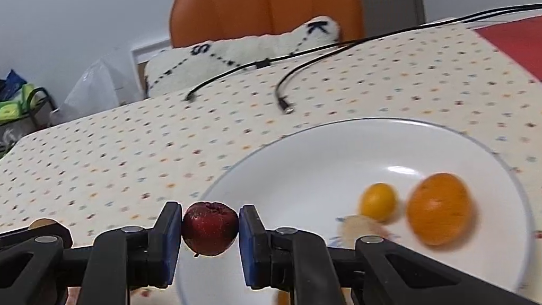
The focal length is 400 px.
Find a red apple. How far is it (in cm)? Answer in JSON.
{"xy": [208, 230], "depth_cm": 12.4}
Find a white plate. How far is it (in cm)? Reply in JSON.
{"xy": [308, 180], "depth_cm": 28.5}
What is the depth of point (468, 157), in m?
0.220
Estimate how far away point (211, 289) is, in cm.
21.3
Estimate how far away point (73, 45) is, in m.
1.831
